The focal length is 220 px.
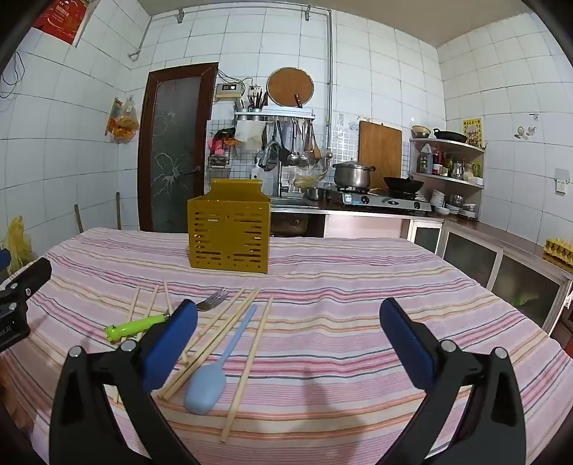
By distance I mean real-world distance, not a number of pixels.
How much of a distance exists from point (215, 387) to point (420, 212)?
1573mm

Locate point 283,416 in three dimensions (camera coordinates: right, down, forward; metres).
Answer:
(-0.003, 0.144, 0.131)

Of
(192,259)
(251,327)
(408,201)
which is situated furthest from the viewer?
(408,201)

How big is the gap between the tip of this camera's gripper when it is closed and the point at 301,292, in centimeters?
20.5

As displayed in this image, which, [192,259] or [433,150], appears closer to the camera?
[192,259]

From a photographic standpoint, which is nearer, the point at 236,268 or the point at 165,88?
the point at 236,268

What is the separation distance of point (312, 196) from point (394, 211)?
0.599 meters

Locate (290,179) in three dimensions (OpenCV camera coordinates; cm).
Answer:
(2.2, -41.1, 159.2)

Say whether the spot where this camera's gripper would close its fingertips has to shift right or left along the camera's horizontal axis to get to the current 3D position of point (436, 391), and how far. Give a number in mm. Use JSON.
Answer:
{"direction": "right", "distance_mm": 43}

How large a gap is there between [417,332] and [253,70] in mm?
1906

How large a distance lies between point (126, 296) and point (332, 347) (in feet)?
0.982

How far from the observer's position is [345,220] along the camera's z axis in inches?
48.17

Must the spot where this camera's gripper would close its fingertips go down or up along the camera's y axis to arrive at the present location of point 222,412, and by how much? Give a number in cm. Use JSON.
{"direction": "down", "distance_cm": 10.6}

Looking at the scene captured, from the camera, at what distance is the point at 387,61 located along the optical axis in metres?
1.440

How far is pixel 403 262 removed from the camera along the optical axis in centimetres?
44.3

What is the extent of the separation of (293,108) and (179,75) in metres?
1.021

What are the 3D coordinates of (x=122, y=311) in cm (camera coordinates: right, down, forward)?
(-22.7, 10.5, 22.7)

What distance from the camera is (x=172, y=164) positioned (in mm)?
1537

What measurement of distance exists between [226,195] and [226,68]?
5.240ft

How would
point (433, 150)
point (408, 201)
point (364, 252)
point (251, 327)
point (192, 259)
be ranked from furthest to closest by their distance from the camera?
point (433, 150)
point (408, 201)
point (364, 252)
point (192, 259)
point (251, 327)

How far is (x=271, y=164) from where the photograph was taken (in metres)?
1.520

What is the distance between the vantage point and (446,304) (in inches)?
10.69

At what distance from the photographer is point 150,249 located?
439 mm

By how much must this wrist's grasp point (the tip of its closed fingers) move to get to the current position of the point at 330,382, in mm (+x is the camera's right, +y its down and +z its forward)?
(39, 99, 38)

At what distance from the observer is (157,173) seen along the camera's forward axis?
60.53 inches

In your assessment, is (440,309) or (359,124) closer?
(440,309)

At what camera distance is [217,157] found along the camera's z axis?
4.585 ft
